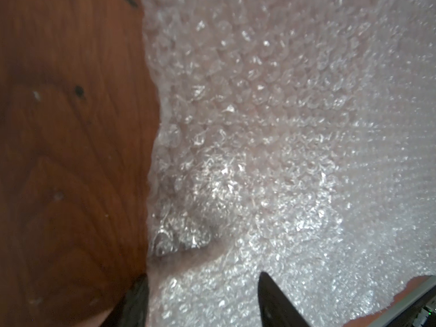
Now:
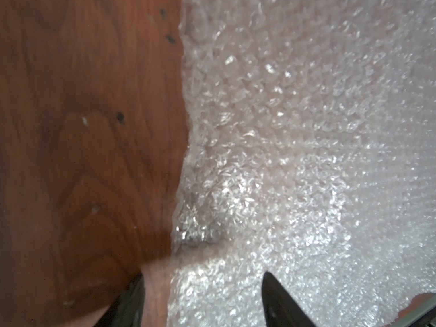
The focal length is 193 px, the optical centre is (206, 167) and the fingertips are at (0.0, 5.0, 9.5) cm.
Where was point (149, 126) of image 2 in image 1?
[114, 102]
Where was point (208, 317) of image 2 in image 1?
[195, 310]
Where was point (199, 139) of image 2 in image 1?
[172, 115]
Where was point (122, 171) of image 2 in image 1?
[87, 153]
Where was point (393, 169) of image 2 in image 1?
[384, 149]
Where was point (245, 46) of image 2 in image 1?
[217, 10]
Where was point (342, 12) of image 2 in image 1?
out of view
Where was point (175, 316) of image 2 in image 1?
[157, 311]
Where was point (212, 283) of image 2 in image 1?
[197, 274]
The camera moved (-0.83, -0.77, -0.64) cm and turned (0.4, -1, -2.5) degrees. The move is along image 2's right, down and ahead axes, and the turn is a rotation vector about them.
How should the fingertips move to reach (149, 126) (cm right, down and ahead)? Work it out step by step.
Match in image 1: (114, 102)
Lens distortion: small
Without the rotation = (114, 102) rotated by (-0.4, 1, 2.5) degrees = (121, 100)
Disparity in x = 121 - 149 = -28 px
Pixels from centre = 121 - 206 = -85 px
Depth = (focal length * move right - pixels from centre * move ahead) / disparity = (193 * (-0.83) - (-85) * (-0.64)) / (-28) = (-160.19 - 54.4) / (-28) = -214.59 / (-28) = 7.7 cm
Right of the camera = (x - centre x) * depth / focal length = (149 - 206) * 7.7 / 193 = -2.3 cm
Down from the camera = (y - centre y) * depth / focal length = (126 - 167) * 7.7 / 193 = -1.6 cm
From the fingertips = (right, down, depth) - fingertips = (-2.3, -1.6, 7.7) - (0.0, 5.0, 9.5) = (-2.3, -6.6, -1.8) cm
Between the fingers? no
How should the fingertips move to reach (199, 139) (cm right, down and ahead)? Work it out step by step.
Match in image 1: (172, 115)
Lens distortion: small
Without the rotation = (172, 115) rotated by (-0.4, 1, 2.5) degrees = (178, 115)
Disparity in y = 115 - 139 = -24 px
Pixels from centre = 115 - 167 = -52 px
Depth = (focal length * move down - pixels from centre * move ahead) / disparity = (193 * (-0.77) - (-52) * (-0.64)) / (-24) = (-148.61 - 33.28) / (-24) = -181.89 / (-24) = 7.6 cm
Right of the camera = (x - centre x) * depth / focal length = (199 - 206) * 7.6 / 193 = -0.3 cm
Down from the camera = (y - centre y) * depth / focal length = (139 - 167) * 7.6 / 193 = -1.1 cm
From the fingertips = (right, down, depth) - fingertips = (-0.3, -1.1, 7.6) - (0.0, 5.0, 9.5) = (-0.3, -6.1, -1.9) cm
Between the fingers? no
